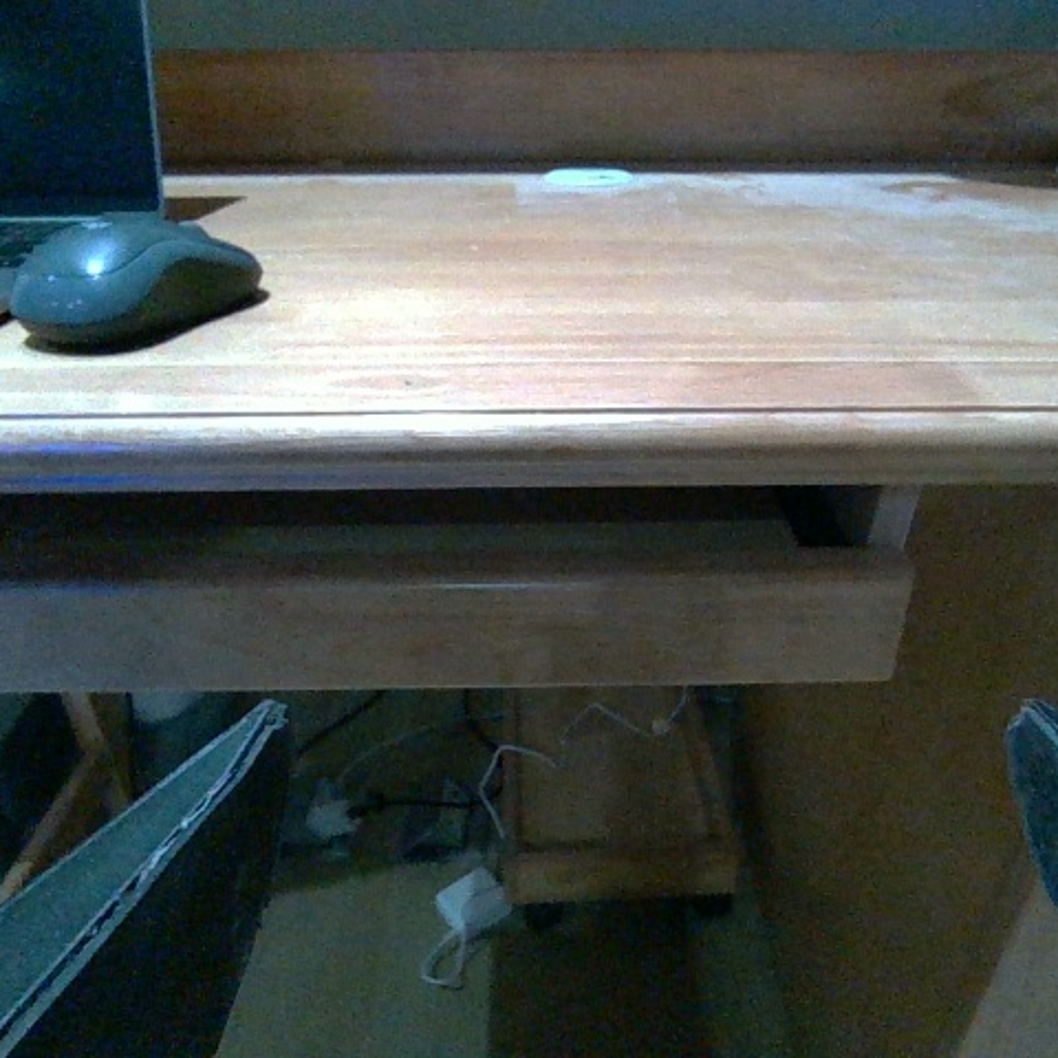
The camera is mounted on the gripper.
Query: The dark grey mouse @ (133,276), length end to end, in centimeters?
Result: Around 9.2 cm, longest side.
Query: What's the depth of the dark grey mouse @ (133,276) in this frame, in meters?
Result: Estimated at 0.312 m.
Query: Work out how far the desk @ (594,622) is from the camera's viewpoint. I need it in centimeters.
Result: Maybe 30.9 cm.
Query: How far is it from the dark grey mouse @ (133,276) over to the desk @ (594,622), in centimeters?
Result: Around 20.6 cm, point to point.
